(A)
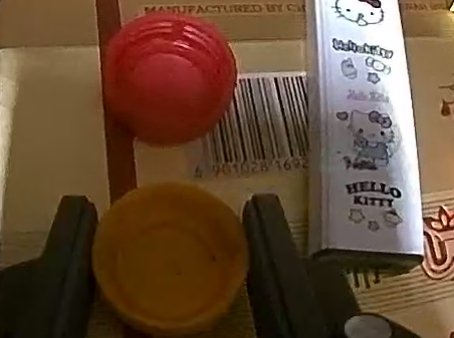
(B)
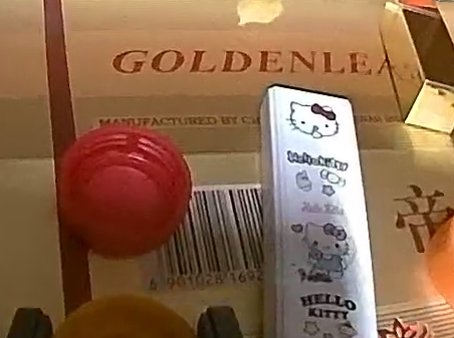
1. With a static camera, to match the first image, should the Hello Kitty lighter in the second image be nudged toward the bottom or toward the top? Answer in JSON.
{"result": "toward the top"}
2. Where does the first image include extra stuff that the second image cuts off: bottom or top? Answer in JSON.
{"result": "bottom"}
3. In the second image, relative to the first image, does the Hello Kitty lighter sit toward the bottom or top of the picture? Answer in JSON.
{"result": "bottom"}
